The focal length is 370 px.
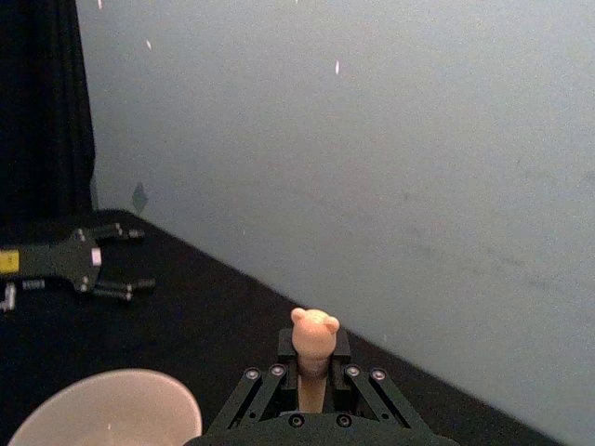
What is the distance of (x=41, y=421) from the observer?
280mm

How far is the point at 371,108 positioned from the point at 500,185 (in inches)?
6.97

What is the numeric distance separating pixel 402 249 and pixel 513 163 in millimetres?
163

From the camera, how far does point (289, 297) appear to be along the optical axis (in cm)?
61.3

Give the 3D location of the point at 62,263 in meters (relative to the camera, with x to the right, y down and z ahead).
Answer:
(-0.237, 0.041, 0.370)

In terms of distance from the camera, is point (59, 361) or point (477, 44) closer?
point (477, 44)

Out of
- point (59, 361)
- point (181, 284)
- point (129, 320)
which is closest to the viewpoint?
point (59, 361)

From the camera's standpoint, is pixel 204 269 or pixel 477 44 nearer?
pixel 477 44

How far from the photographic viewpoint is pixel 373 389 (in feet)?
0.407

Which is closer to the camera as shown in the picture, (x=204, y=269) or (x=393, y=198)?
(x=393, y=198)

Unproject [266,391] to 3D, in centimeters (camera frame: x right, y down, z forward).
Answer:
(-1.0, 5.6, 12.2)

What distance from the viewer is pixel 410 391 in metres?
0.442

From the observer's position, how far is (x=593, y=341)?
369mm

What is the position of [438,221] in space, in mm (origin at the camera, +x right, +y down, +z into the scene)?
(172, -2, 439)

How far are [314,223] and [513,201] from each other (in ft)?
0.866

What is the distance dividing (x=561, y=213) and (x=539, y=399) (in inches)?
8.49

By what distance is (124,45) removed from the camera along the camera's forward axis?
29.51 inches

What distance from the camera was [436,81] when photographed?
407 mm

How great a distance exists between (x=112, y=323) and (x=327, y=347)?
17.63 inches

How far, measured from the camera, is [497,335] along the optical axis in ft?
1.394

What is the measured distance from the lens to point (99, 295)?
0.368 m

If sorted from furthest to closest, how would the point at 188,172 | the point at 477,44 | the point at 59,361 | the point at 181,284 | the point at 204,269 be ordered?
the point at 188,172
the point at 204,269
the point at 181,284
the point at 59,361
the point at 477,44

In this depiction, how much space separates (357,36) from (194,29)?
0.314 meters
